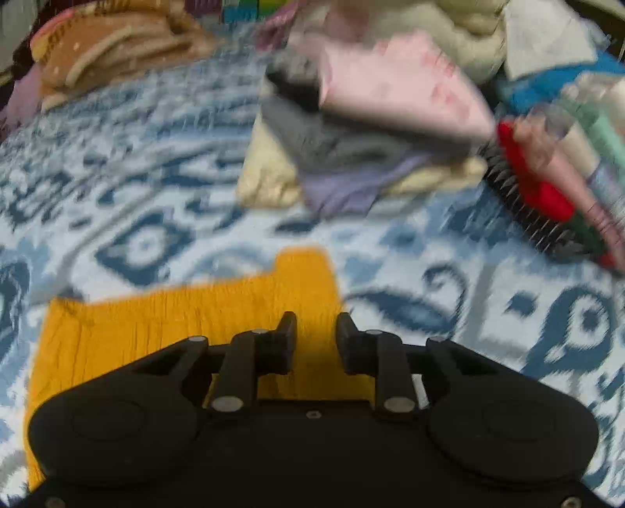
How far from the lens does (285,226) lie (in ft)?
0.769

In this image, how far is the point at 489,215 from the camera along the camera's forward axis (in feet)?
0.882

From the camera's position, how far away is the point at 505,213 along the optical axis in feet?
0.905

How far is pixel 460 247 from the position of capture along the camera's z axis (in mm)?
235

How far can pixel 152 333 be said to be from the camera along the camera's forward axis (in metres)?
0.155

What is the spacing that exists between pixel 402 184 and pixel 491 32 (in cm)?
64.8

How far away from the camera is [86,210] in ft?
0.768

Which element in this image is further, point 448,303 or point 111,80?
point 111,80

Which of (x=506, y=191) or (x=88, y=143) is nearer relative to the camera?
(x=506, y=191)

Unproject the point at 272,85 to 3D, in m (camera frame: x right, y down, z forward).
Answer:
(-0.039, -0.155, 0.239)

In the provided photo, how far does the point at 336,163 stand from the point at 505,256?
0.177 metres

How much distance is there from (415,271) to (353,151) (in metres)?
0.102

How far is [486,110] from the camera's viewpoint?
21.5cm

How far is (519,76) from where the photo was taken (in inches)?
19.91

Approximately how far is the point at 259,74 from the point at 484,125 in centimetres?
53.2

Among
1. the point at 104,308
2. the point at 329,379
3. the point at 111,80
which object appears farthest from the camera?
the point at 111,80

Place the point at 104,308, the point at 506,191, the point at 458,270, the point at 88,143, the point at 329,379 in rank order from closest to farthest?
the point at 329,379 → the point at 104,308 → the point at 458,270 → the point at 506,191 → the point at 88,143

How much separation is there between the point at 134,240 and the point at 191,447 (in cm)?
21.4

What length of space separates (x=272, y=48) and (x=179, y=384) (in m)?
1.022

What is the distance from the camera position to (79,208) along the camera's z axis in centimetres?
23.6

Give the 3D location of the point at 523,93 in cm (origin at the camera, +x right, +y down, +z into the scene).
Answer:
(52.8, -40.2, 51.6)

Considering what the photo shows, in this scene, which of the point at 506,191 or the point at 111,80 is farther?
the point at 111,80

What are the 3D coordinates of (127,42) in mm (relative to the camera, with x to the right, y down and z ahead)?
(-513, -576, 518)
